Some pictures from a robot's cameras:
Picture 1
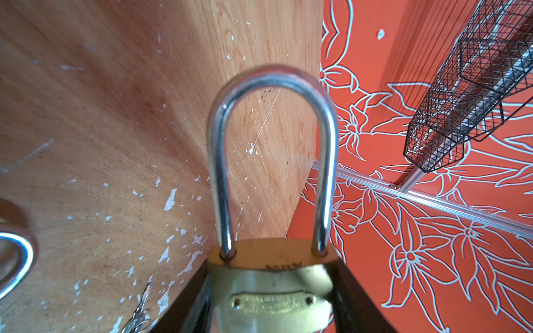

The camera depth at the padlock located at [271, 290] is 7.6 centimeters.
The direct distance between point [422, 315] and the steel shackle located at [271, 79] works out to 90.5 centimeters.
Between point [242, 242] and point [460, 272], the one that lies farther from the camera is point [460, 272].
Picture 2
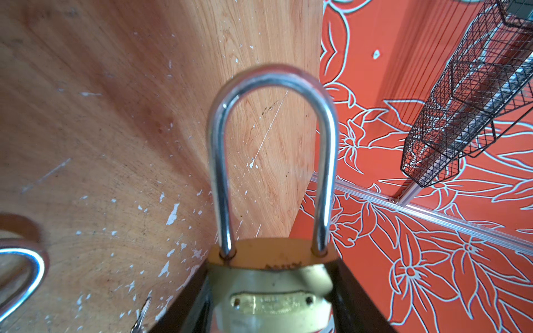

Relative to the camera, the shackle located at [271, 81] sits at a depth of 5.8 centimeters.
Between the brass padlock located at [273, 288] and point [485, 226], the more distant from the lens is point [485, 226].
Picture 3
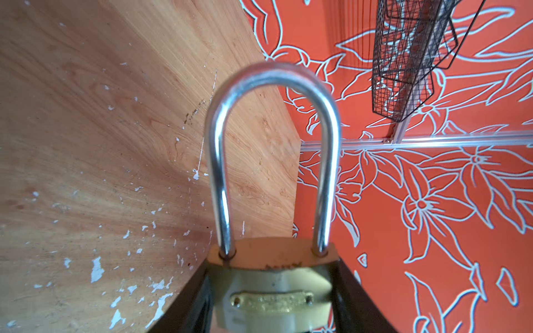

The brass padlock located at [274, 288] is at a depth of 7.4 centimeters.
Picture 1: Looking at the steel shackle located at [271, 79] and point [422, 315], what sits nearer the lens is the steel shackle located at [271, 79].
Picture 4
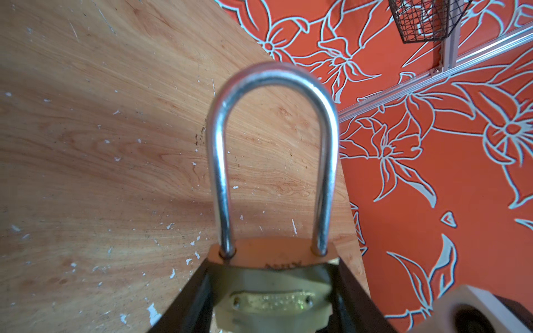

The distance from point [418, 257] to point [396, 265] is 6.9 centimeters.
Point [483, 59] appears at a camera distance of 57.7 centimeters.
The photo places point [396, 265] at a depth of 62.0 centimeters.
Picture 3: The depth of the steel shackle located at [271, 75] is 5.6 centimeters.
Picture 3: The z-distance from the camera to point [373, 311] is 6.4 centimeters.
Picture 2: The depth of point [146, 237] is 15.6 centimeters.
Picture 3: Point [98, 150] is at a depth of 17.4 centimeters.
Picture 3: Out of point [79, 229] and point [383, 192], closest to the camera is point [79, 229].
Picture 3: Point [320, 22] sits 44.6 centimeters from the camera.
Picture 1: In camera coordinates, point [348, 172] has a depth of 89.7 centimeters.
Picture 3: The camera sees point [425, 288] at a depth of 59.0 centimeters.
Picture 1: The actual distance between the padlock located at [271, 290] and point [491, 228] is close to 107.2 centimeters.
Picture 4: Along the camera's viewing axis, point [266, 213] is 32.3 centimeters out.
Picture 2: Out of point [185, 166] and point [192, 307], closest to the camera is point [192, 307].
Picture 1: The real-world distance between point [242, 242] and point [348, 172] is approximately 89.7 centimeters.
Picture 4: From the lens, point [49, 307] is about 13.1 centimeters away.
